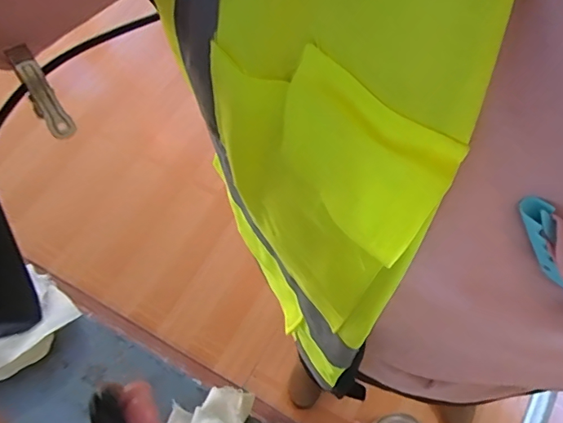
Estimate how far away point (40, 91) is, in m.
0.254
